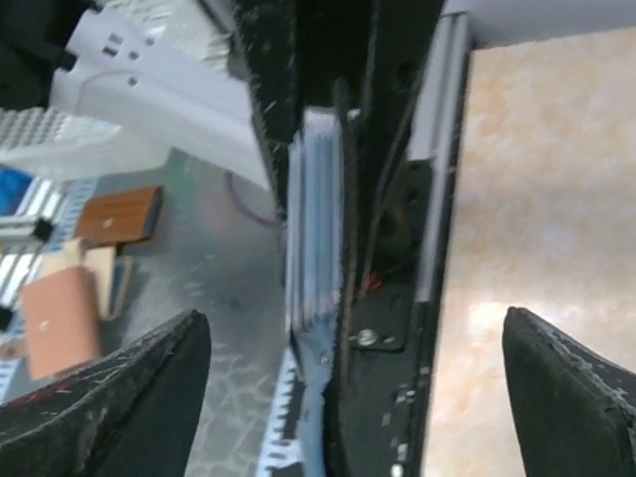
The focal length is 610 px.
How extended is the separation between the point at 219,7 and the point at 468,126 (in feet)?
1.12

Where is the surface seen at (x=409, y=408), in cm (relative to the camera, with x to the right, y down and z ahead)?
(7.7, 14.0, 49.7)

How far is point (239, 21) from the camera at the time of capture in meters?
0.18

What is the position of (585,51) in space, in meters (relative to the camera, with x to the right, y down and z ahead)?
(0.273, -0.190, 0.596)

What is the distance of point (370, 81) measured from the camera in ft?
0.62

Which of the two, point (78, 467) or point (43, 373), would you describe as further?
point (43, 373)

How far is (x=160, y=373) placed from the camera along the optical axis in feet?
0.38

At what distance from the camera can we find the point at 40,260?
0.77 m

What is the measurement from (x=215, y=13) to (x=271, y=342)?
0.41 metres

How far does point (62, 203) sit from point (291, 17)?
0.72 metres

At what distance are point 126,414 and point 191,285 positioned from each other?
0.57 m

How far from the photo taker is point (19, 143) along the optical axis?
2.674 ft

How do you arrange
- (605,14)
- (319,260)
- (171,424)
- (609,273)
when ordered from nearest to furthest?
1. (171,424)
2. (319,260)
3. (609,273)
4. (605,14)

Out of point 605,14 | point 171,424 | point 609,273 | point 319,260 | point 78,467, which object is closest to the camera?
point 78,467

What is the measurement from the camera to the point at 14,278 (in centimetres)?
78.2

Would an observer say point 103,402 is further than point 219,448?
No

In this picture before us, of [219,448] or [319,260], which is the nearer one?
[319,260]

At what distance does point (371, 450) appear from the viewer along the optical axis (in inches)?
19.44

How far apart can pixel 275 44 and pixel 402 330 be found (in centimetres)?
38.3

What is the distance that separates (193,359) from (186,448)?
0.061 ft

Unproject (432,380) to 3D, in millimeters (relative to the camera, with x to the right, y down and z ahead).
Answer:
(97, 119, 504)

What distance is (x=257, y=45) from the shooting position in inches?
7.20

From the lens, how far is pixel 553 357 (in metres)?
0.11
